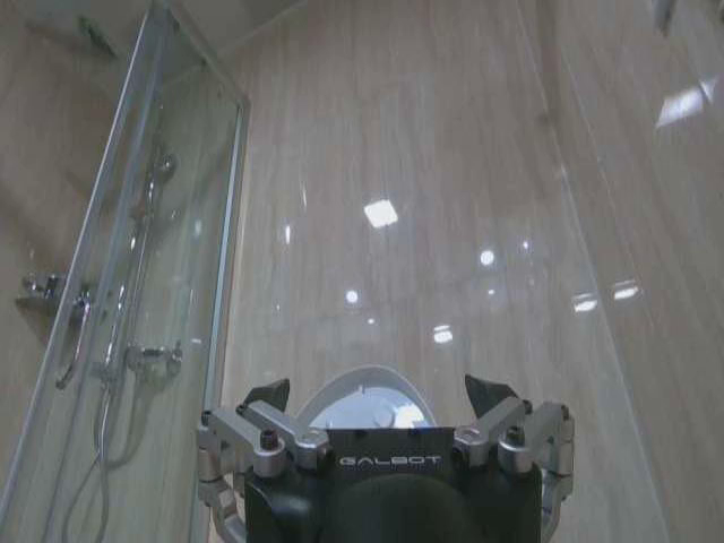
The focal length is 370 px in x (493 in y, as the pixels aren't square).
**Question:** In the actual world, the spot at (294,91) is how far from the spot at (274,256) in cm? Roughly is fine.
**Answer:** around 56cm

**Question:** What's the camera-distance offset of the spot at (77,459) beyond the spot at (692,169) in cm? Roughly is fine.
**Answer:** around 39cm

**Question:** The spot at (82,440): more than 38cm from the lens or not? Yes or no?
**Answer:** yes

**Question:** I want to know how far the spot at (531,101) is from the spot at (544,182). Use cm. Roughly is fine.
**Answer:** around 21cm

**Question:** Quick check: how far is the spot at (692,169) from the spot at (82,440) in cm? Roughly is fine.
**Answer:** around 113cm

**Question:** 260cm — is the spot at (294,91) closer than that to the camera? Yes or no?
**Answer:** yes

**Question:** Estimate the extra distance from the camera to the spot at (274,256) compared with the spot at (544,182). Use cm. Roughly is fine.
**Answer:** around 30cm

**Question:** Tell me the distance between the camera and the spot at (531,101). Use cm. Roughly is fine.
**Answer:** around 104cm

